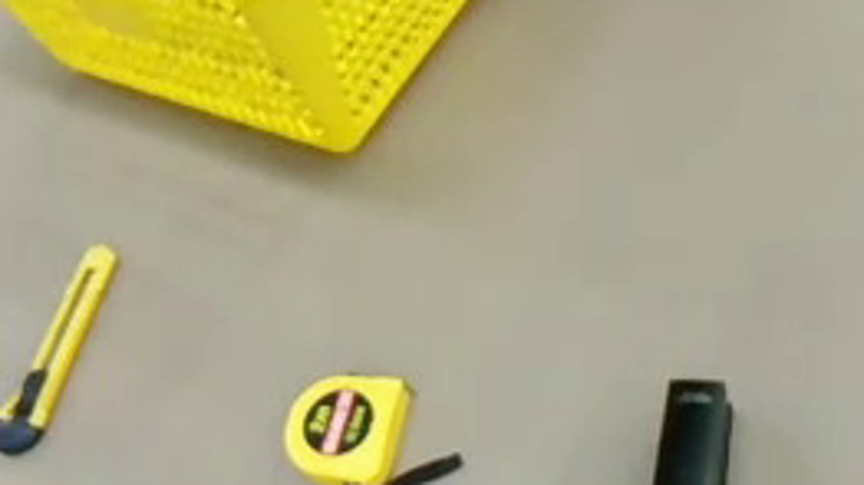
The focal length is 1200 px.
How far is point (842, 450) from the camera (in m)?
0.574
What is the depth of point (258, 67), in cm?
66.2
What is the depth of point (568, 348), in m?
0.634
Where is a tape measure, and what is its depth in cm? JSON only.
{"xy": [347, 420], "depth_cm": 61.5}
